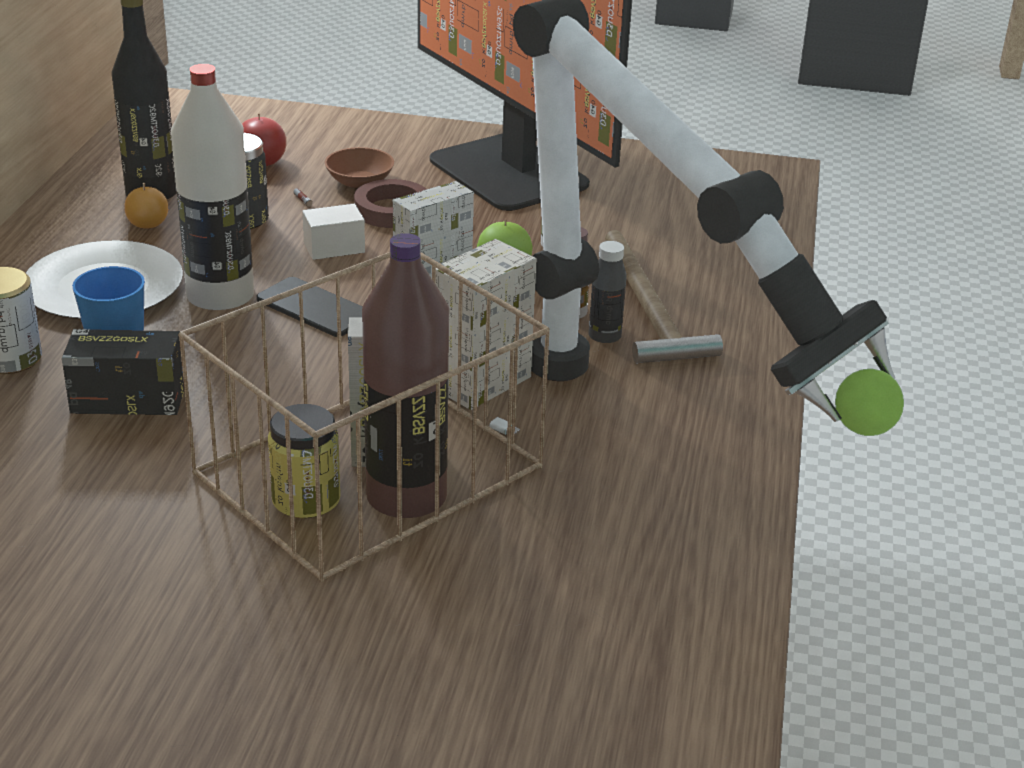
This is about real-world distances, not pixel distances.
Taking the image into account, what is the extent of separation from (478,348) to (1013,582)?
4.340ft

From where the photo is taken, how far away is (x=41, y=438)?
1.753 m

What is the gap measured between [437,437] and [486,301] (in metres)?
0.234

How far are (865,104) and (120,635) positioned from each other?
3.405 m

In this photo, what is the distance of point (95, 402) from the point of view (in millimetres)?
1787

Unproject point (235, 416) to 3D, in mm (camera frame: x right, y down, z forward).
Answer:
(-282, 33, 1579)

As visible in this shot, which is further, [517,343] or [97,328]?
[97,328]

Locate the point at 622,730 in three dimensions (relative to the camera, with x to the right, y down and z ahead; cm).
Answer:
(10.0, 31.4, 140.7)

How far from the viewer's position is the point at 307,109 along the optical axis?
2.546 metres

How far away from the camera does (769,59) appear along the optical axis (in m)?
4.687

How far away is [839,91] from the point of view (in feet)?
14.748

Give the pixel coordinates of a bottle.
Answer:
(142,108)

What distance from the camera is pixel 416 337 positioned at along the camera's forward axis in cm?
153.3

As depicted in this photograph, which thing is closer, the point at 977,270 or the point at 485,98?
the point at 977,270

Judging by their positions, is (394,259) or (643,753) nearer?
(643,753)

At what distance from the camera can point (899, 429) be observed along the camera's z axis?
120.27 inches

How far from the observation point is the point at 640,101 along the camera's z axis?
62.75 inches

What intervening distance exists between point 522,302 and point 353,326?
9.76 inches

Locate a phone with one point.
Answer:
[313, 306]
